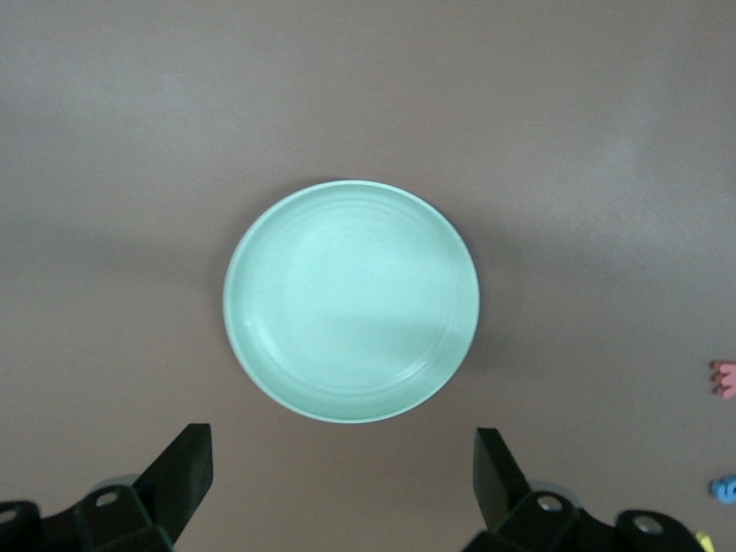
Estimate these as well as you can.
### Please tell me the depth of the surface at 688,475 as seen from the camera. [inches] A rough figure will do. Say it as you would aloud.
seventeen inches

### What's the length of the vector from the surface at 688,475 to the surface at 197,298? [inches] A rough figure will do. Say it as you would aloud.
twenty inches

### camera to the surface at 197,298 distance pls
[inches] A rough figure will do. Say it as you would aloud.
fifteen inches

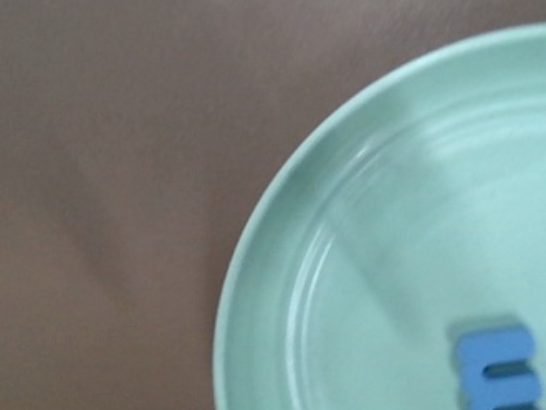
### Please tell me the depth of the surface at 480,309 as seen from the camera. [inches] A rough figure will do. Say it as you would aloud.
eight inches

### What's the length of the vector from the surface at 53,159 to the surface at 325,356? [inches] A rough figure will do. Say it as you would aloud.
five inches

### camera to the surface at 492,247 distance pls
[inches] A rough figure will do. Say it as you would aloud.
eight inches

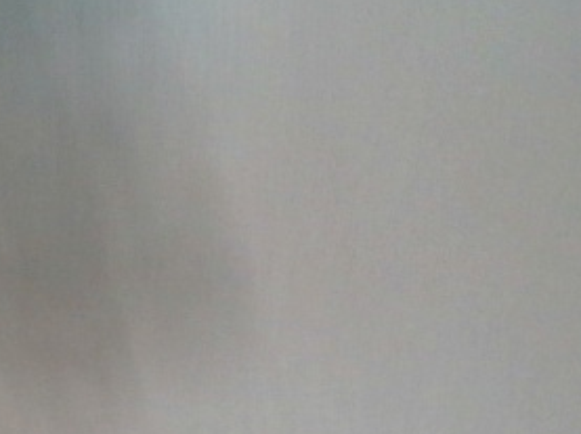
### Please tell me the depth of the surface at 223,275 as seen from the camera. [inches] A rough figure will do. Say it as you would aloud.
ten inches

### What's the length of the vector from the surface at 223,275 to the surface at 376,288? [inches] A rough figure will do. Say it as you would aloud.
two inches

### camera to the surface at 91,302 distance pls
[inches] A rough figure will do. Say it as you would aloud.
ten inches

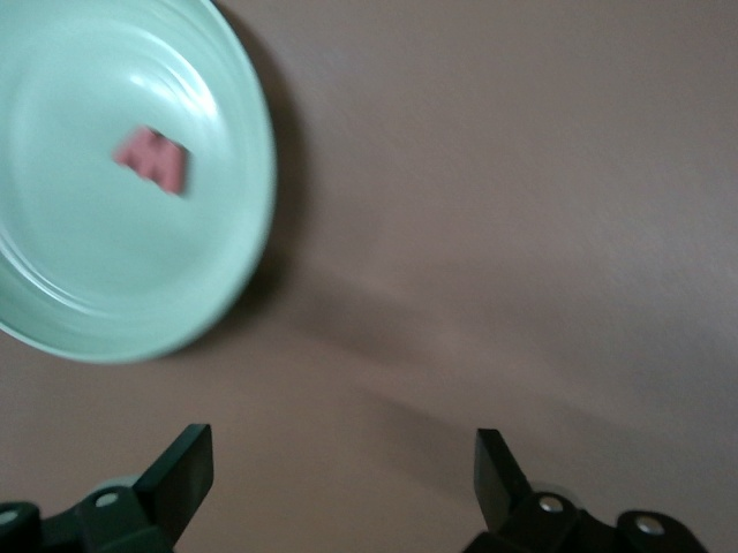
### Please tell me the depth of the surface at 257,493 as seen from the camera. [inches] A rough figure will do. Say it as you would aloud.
ten inches

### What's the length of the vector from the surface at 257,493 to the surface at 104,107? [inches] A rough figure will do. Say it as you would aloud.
nine inches

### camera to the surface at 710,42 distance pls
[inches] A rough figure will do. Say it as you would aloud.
seven inches

